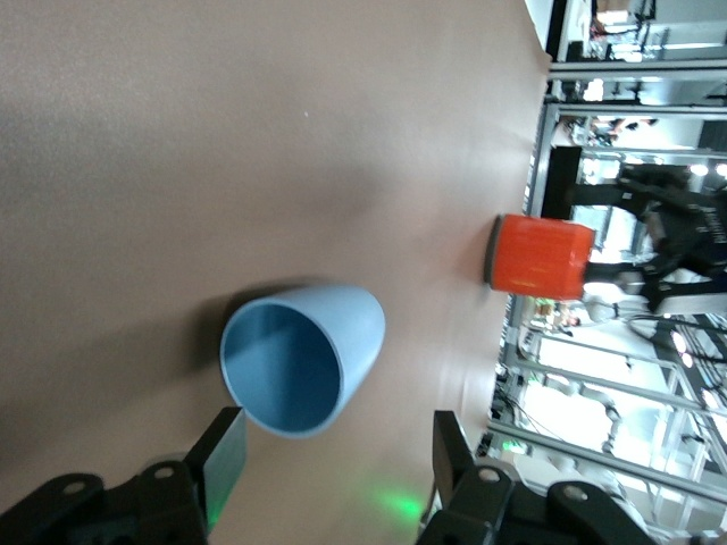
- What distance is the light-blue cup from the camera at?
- 31.0 centimetres
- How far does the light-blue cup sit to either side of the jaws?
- left by 3.8 centimetres
